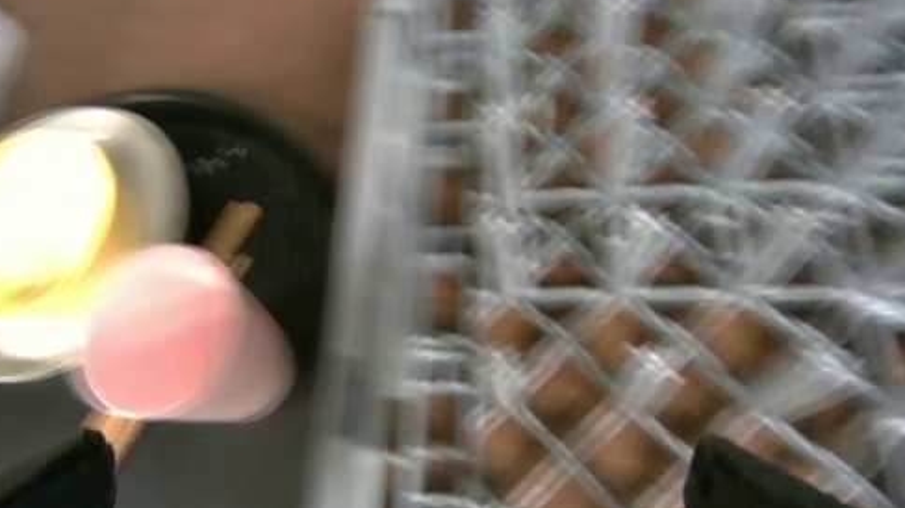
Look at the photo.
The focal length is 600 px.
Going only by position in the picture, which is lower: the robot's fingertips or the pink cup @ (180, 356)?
In the picture, the robot's fingertips appear lower than the pink cup @ (180, 356).
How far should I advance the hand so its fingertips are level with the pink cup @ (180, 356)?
That'd be 13.6 centimeters.
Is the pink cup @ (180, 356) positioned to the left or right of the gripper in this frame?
Left, no doubt.
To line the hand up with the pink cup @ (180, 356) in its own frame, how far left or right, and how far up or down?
Shift 9.1 centimeters left and 7.6 centimeters down.
